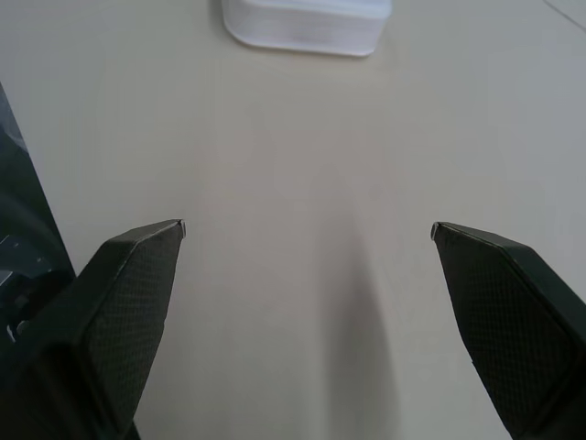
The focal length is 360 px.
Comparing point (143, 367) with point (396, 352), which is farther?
point (396, 352)

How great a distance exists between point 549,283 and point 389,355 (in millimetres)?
67

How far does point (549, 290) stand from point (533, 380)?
0.016 metres

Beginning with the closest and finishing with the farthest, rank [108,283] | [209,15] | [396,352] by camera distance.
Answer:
1. [108,283]
2. [396,352]
3. [209,15]

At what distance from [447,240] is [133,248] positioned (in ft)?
0.250

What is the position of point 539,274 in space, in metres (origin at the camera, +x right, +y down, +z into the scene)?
(0.045, 0.010, 0.064)

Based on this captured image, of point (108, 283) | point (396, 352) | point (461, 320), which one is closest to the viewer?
point (108, 283)

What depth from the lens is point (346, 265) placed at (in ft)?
0.431

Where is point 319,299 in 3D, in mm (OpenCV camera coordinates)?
(10, 27, 123)

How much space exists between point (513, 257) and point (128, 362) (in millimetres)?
74

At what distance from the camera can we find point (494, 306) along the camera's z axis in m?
0.071

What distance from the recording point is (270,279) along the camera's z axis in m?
0.122

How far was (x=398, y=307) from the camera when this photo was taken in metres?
0.127

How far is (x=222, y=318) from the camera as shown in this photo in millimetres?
111

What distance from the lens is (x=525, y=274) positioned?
0.064 m

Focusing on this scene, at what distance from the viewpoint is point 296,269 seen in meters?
0.127

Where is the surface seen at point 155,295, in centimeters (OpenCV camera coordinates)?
(-2.9, 1.7, 7.8)

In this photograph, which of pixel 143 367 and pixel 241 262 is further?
pixel 241 262

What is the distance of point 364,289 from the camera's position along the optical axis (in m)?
0.129

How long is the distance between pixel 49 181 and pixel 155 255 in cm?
8.3

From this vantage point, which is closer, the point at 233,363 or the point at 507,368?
the point at 507,368

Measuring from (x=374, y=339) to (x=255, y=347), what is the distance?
0.041 metres

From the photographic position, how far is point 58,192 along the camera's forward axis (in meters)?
0.130
